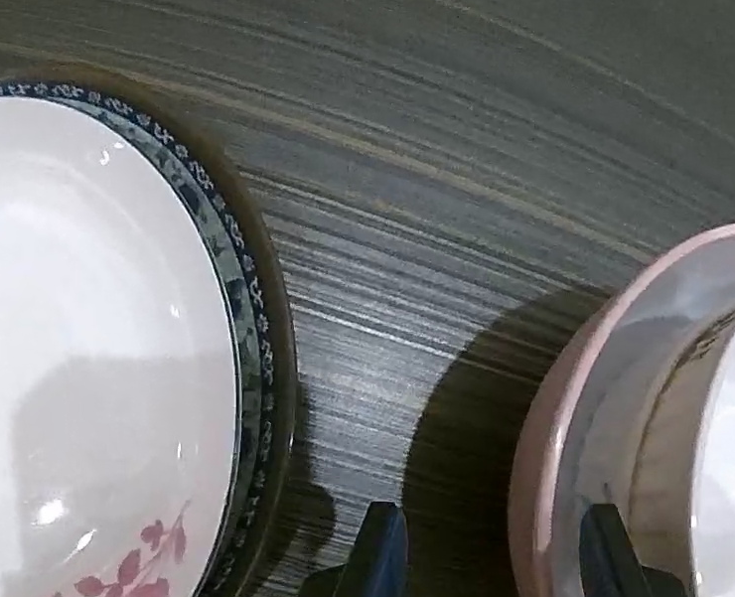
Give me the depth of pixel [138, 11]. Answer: 20.0 cm
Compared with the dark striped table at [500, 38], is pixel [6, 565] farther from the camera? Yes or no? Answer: no
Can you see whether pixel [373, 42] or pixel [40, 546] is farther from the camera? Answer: pixel [373, 42]
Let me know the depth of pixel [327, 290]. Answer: 18.8 cm
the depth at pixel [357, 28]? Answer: 20.9 cm
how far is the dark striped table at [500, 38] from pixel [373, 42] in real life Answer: 4.9 cm
